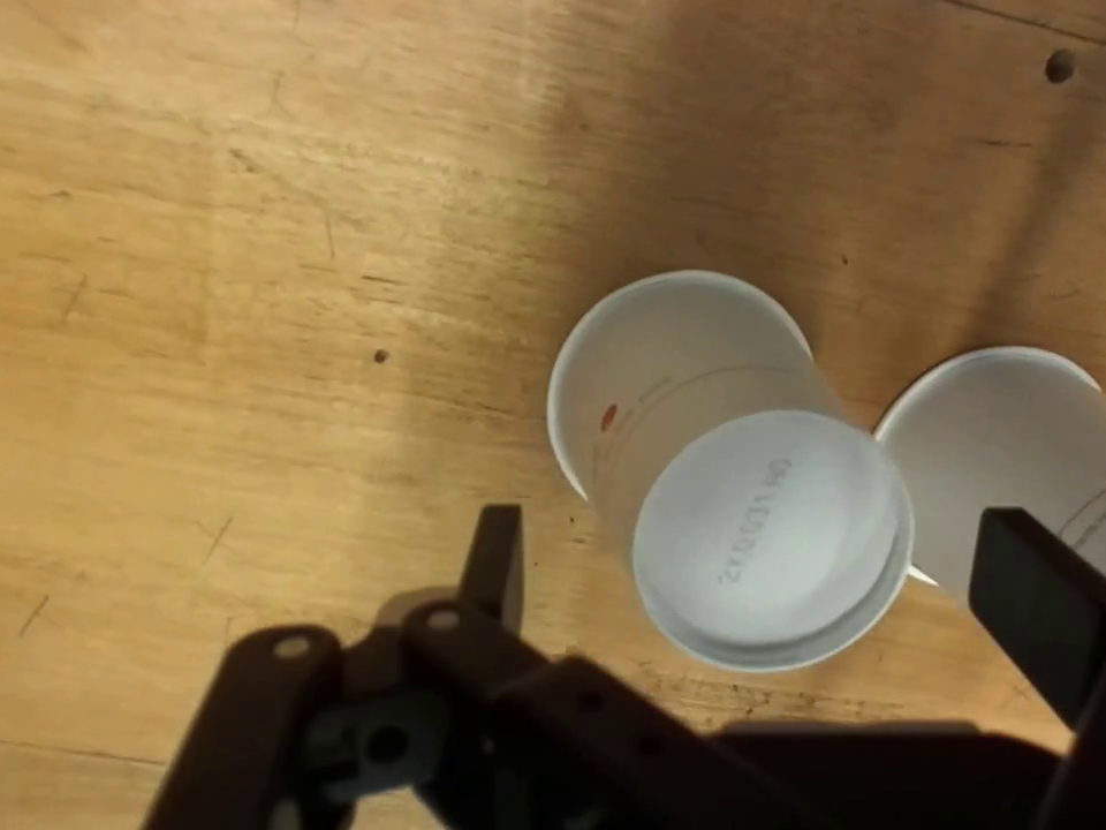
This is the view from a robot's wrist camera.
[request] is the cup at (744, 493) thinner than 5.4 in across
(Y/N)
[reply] Y
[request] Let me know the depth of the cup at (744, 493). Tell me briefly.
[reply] Looks like 7 in.
